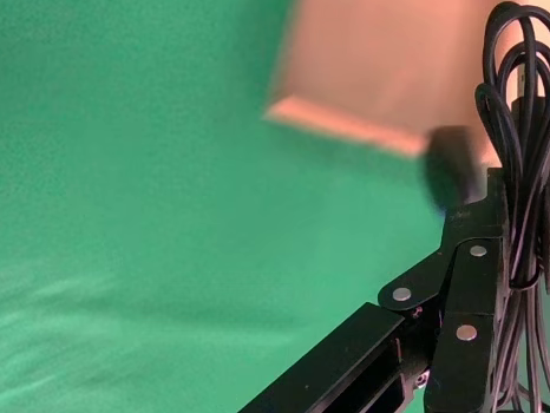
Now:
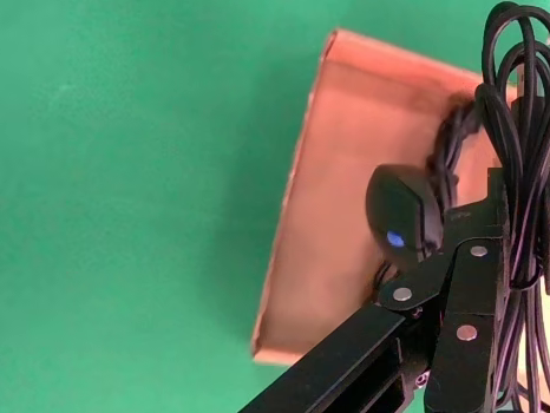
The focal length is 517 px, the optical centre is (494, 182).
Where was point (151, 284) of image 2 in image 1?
[172, 47]
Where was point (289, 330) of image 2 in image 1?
[297, 107]
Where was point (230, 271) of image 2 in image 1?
[243, 47]
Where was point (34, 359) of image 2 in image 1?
[71, 96]
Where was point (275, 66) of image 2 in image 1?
out of view
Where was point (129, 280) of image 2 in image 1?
[151, 40]
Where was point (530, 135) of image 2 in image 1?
on the gripper
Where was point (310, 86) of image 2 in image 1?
out of view
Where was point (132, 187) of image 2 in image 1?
out of view
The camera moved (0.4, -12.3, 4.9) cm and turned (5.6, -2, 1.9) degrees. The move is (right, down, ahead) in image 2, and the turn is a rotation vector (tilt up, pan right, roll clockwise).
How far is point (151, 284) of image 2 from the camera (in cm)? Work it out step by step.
Match in image 1: (172, 47)
Lens distortion: small
Corrected for the turn = (172, 47) rotated by (-5.6, 2, -1.9) degrees = (199, 112)
Parallax in y = 112 - 284 = -172 px
Pixels from centre = 112 - 182 = -70 px
Depth = (focal length · move down - pixels from centre · move ahead) / parallax = (517 · (-12.3) - (-70) · 4.9) / (-172) = (-6359.1 - (-343)) / (-172) = -6016.1 / (-172) = 35.0 cm
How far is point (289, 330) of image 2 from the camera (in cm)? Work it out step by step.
Match in image 1: (297, 107)
Lens distortion: small
Corrected for the turn = (297, 107) rotated by (-5.6, 2, -1.9) degrees = (318, 165)
Parallax in y = 165 - 330 = -165 px
Pixels from centre = 165 - 182 = -17 px
Depth = (focal length · move down - pixels from centre · move ahead) / parallax = (517 · (-12.3) - (-17) · 4.9) / (-165) = (-6359.1 - (-83.3)) / (-165) = -6275.8 / (-165) = 38.0 cm
